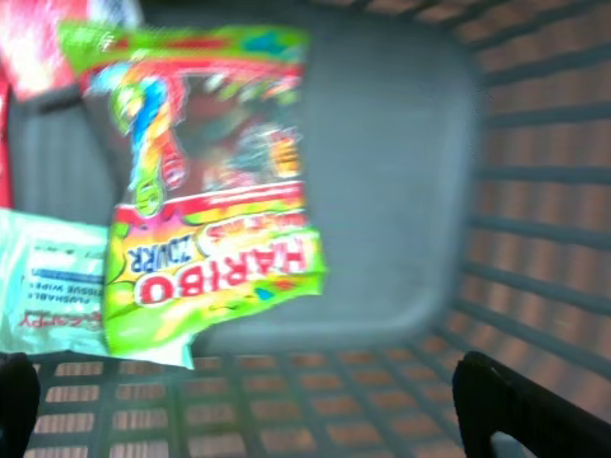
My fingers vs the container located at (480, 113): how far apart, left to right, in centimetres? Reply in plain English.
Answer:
Should be 16.0 centimeters right.
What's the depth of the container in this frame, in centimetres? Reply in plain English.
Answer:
About 28.6 centimeters.
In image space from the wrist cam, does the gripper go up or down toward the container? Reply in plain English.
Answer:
I'd say up.
